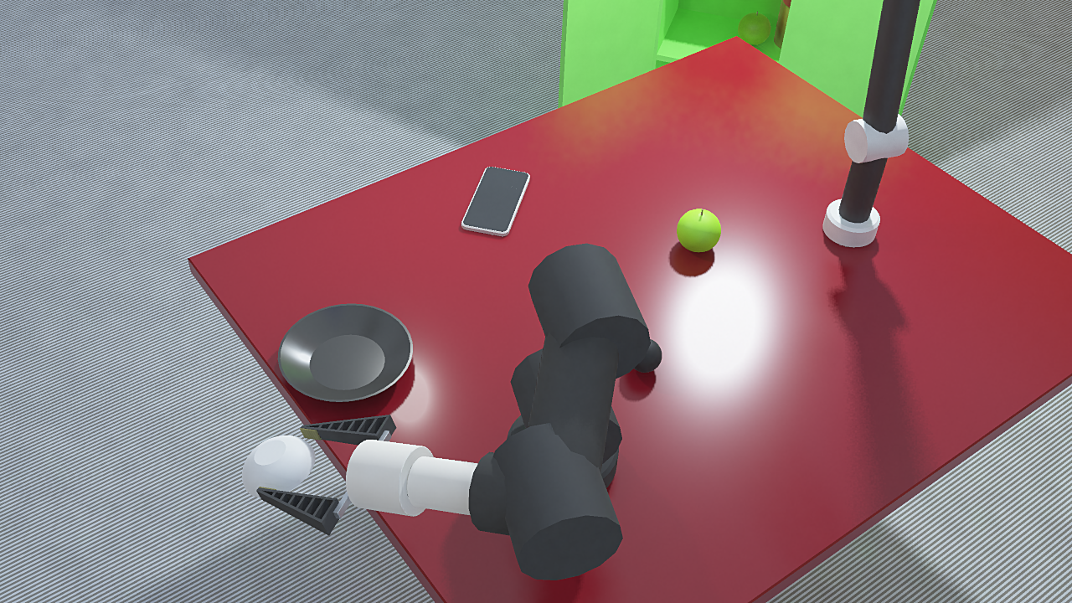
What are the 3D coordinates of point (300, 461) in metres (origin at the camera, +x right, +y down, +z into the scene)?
(-0.244, 0.166, 1.174)

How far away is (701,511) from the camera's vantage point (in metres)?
1.27

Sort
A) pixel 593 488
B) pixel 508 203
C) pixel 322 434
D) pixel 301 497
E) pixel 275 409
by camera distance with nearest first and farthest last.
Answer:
pixel 593 488, pixel 301 497, pixel 322 434, pixel 508 203, pixel 275 409

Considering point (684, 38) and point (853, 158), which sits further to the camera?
point (684, 38)

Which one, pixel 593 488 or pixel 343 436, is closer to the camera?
pixel 593 488

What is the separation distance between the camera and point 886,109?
4.765 feet

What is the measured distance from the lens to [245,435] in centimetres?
210.8

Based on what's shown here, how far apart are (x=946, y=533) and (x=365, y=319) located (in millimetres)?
1159

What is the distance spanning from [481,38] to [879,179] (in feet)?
5.83

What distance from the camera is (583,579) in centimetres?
120.3

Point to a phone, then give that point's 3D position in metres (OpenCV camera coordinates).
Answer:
(496, 201), at (-0.057, -0.144, 1.629)

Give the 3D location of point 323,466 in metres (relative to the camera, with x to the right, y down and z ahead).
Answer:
(-0.386, 0.299, 2.063)

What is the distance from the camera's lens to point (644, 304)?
1.50 metres

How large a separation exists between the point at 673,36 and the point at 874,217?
122.3 cm

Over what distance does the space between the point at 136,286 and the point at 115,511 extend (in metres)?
0.57

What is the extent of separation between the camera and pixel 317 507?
110.4 cm

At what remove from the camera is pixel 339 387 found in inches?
54.21

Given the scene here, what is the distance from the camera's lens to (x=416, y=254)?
155.7 cm
